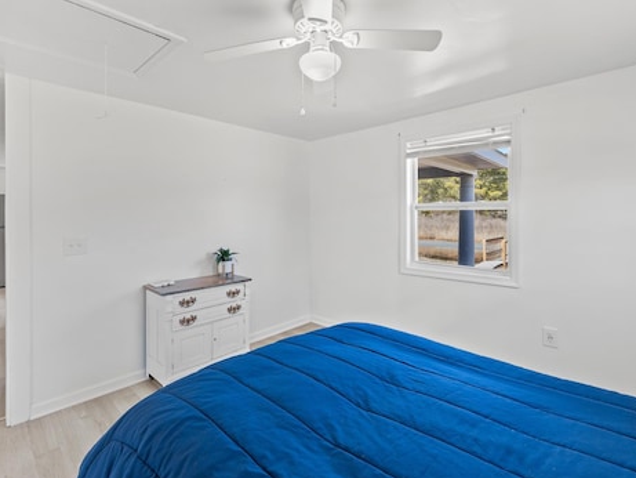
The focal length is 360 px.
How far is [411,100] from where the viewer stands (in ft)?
9.51

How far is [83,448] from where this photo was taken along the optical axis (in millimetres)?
2240

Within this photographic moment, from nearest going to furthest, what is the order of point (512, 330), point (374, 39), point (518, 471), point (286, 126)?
point (518, 471) < point (374, 39) < point (512, 330) < point (286, 126)

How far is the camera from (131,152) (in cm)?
290

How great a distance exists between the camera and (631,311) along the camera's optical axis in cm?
243

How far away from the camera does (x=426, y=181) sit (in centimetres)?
356

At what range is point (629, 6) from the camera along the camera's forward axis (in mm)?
1577

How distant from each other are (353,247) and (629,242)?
2338 mm

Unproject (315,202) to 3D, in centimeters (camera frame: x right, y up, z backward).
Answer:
(-4, 47, -442)

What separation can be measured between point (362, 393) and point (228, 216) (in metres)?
2.61

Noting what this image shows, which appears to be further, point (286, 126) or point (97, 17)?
point (286, 126)

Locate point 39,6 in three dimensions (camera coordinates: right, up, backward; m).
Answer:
(-1.25, 1.05, -1.52)

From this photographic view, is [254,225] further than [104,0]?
Yes

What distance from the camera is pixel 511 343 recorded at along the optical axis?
2.95 m

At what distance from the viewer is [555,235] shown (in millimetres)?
2696

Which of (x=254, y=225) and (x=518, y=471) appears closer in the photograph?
(x=518, y=471)

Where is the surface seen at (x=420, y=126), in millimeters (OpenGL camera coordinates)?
(977, 1094, -3383)

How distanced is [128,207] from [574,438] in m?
3.07

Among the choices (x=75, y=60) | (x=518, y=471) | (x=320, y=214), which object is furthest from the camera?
(x=320, y=214)

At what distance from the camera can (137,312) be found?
3.04 meters

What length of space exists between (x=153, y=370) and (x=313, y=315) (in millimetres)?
2000

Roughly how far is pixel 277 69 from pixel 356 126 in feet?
5.31

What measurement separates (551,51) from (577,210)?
1154mm
